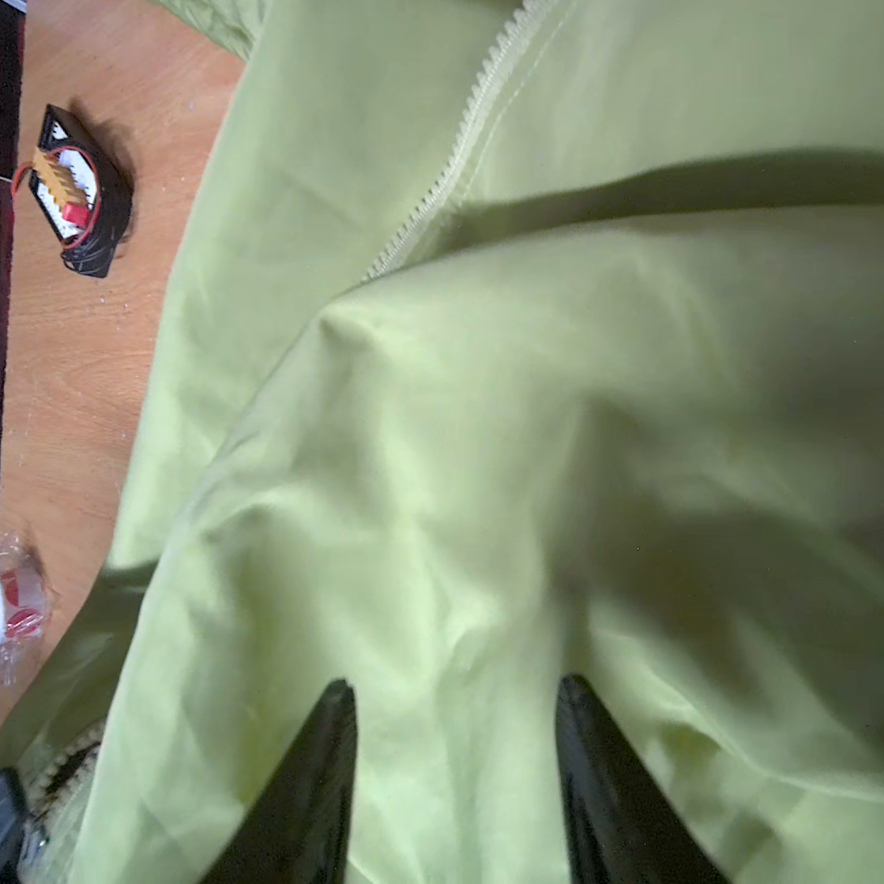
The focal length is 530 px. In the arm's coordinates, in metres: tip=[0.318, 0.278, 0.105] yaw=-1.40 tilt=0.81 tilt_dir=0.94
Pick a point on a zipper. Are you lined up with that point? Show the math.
Zipper: at (505, 52)
Where the gripper would land, going straight down: (529, 649)
Gap right in the picture ≈ -0.003 m
Gap up in the picture ≈ 0.136 m
Picture right, in the arm's axes = (cos(yaw), sin(yaw)) = (cos(-1.40), sin(-1.40)) = (0.170, -0.985)
Picture up, in the arm's axes = (-sin(yaw), cos(yaw)) = (0.985, 0.170)
Move = gap right × picture right + gap up × picture up = -0.003 × (0.170, -0.985) + 0.136 × (0.985, 0.170) = (0.133, 0.026) m
New position = tip + move = (0.318, 0.278) + (0.133, 0.026) = (0.451, 0.304) m
Distance to move = √(0.133² + 0.026²) = 0.136 m
Lined up (within 0.02 m)? 0.136 ≥ 0.02, so no
